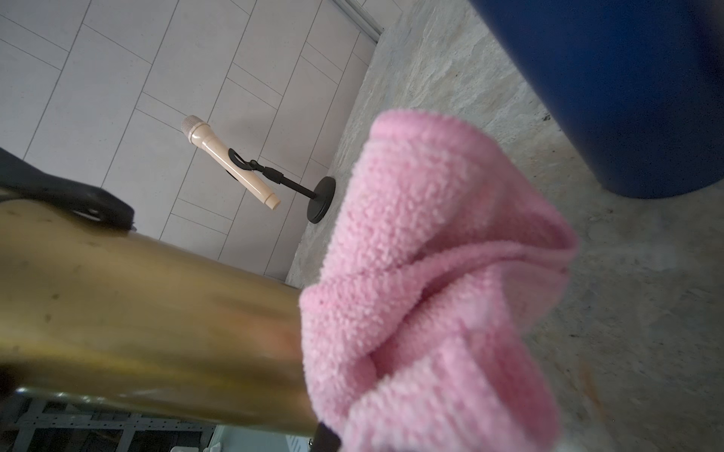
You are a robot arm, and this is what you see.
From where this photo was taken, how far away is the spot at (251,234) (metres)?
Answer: 0.697 m.
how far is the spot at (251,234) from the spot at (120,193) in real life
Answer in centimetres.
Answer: 28.9 cm.
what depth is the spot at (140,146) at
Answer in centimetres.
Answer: 57.4 cm.
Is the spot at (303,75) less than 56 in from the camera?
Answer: Yes.
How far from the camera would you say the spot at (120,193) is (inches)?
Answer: 22.5 in.
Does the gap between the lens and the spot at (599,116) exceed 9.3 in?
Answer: No.
